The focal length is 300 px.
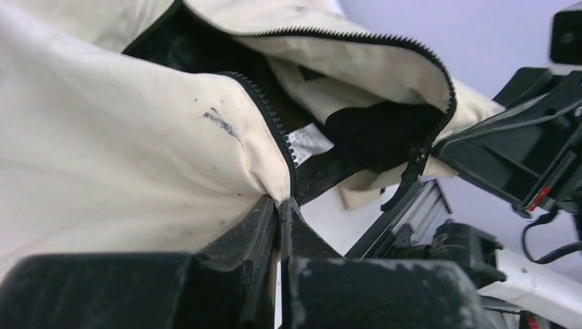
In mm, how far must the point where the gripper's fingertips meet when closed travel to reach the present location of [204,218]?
45

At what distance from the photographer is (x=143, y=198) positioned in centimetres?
17.1

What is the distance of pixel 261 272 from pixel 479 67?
67.2 centimetres

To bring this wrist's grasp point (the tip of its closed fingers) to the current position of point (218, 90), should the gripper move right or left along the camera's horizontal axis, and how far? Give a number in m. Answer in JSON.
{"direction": "left", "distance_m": 0.029}

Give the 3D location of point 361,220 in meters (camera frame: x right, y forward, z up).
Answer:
(0.117, 0.482, -0.084)

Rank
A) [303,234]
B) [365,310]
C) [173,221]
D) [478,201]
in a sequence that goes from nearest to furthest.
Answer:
[365,310]
[303,234]
[173,221]
[478,201]

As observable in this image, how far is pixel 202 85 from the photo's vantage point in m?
0.143

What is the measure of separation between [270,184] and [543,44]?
0.633 m

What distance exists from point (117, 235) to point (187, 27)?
0.216m

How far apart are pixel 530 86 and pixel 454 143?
90 mm

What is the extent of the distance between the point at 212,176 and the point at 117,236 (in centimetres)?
7.5

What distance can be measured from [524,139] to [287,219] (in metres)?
0.196

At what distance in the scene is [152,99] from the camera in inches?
5.64

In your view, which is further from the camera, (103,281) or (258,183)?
(258,183)

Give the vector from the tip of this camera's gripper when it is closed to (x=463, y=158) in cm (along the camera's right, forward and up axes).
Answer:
(12.4, 5.2, 2.3)

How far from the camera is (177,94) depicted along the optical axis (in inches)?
5.61

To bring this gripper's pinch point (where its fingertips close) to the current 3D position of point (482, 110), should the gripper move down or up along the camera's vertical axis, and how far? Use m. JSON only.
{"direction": "up", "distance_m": 0.059}

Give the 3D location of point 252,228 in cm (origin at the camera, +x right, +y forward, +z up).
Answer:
(-1.2, 9.8, -2.0)

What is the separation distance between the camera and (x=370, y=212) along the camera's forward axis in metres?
0.504

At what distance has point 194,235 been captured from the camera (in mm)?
167

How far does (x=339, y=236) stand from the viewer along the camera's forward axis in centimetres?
43.5

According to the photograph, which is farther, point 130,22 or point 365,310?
point 130,22

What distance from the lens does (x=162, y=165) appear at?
0.519 ft

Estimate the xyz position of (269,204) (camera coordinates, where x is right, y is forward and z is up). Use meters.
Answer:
(-0.008, 0.127, -0.015)

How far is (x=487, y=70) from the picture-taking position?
575 millimetres

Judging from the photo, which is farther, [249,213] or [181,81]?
[181,81]

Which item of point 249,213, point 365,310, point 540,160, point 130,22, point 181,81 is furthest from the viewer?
point 130,22
